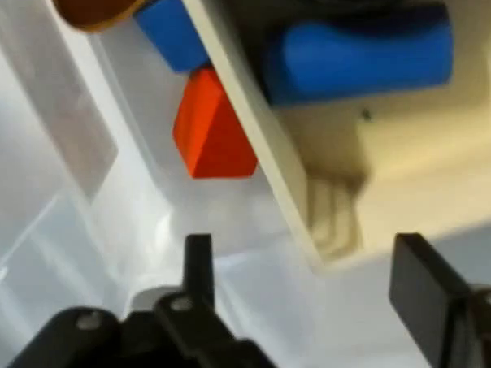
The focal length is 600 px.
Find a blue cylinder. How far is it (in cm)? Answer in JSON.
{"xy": [334, 61], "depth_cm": 22.2}
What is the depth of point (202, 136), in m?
0.232
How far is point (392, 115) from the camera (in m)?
0.260
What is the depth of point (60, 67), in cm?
24.6
